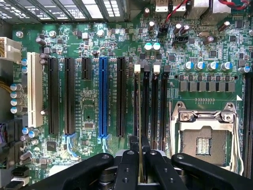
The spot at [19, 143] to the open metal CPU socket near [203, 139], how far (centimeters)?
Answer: Approx. 21.8 centimeters
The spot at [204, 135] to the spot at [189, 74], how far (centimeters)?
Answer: Approx. 7.1 centimeters
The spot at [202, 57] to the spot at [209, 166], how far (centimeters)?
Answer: Approx. 12.5 centimeters
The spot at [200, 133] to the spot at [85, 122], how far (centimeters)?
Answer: Approx. 13.5 centimeters
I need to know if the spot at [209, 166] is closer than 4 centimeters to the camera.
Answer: No
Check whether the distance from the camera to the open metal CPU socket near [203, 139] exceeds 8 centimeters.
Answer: Yes
